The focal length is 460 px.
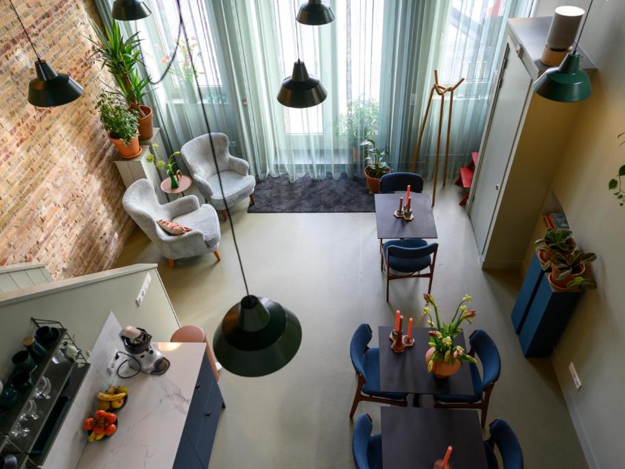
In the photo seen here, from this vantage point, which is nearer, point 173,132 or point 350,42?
point 350,42

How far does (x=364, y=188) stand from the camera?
668cm

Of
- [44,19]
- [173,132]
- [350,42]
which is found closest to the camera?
[44,19]

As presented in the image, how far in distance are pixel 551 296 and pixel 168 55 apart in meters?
5.28

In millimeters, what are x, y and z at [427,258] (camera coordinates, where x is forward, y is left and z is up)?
(4789, -1209, -252)

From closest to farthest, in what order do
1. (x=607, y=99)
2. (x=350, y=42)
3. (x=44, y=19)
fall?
(x=607, y=99), (x=44, y=19), (x=350, y=42)

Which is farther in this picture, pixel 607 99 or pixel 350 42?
pixel 350 42

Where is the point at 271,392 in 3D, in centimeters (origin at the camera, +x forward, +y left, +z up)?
(428, 38, -147)

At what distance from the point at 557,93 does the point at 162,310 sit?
3.69 m

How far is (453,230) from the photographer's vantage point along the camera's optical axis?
581cm

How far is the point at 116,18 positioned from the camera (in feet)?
14.2

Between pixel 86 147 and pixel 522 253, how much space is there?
5.11 meters

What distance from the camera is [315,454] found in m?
3.82

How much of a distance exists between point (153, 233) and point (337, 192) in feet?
8.77

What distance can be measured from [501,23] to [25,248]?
18.6 feet

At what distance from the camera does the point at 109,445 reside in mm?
3114

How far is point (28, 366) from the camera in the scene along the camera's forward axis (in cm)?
274

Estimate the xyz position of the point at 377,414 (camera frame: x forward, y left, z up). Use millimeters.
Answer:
(4057, -579, -1594)

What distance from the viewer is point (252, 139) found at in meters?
6.66

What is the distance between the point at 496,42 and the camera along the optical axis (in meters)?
5.58

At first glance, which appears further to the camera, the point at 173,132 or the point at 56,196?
the point at 173,132

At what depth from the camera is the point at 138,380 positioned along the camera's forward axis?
3506 millimetres

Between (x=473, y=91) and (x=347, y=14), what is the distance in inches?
75.5
